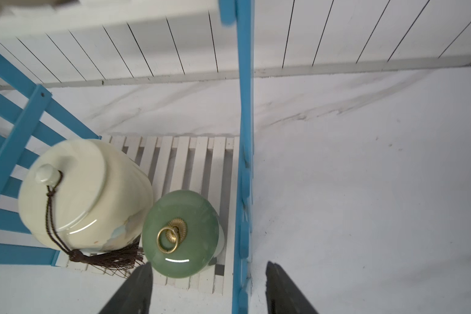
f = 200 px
**How far does the hand have to reach forward to get level with the green jar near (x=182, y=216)?**
Still 0.091m.

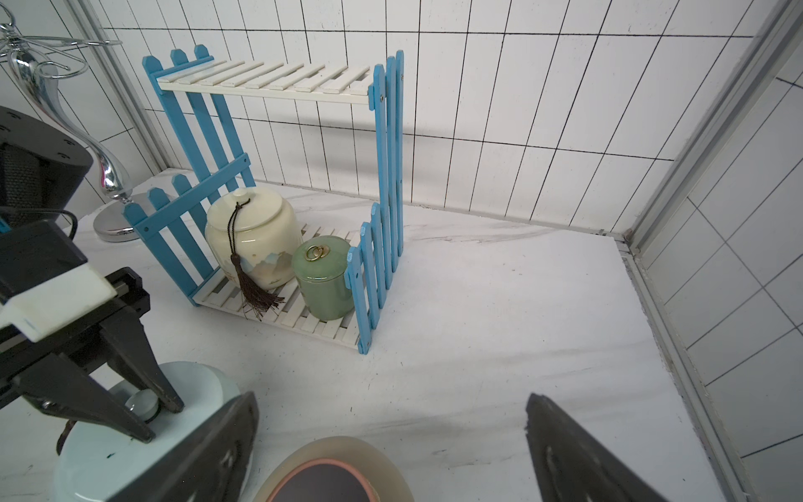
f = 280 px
**How far does the hand have to reach forward to get level with the green jar?**
Still 0.251m.

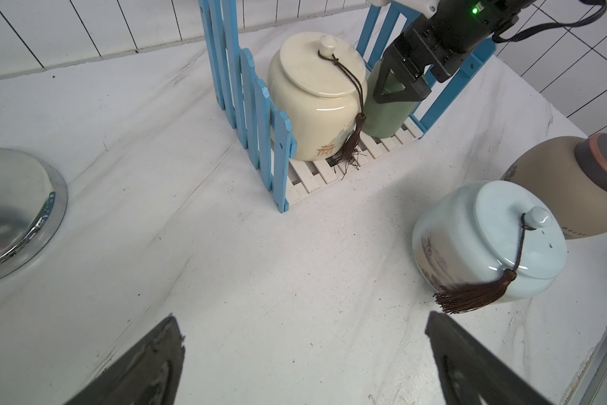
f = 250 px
**How far does the hand have to reach forward to get level with the green canister?**
Still 0.298m.

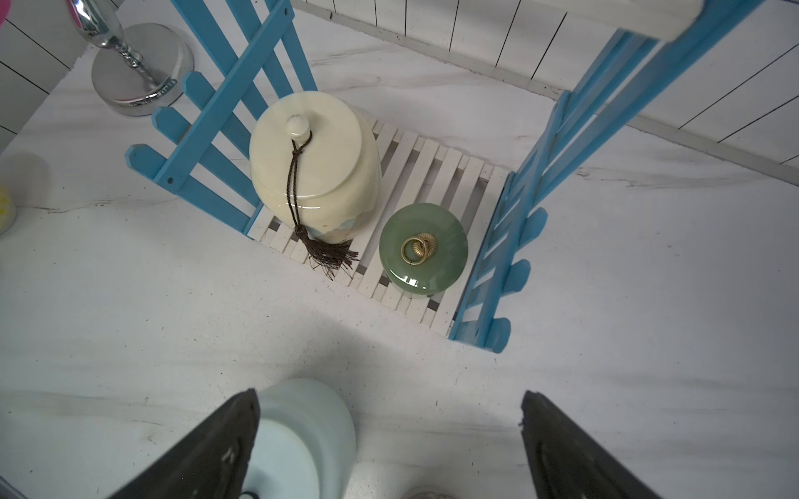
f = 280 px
**How far does the hand have to reach forward to get level with the green jar?**
Still 0.163m.

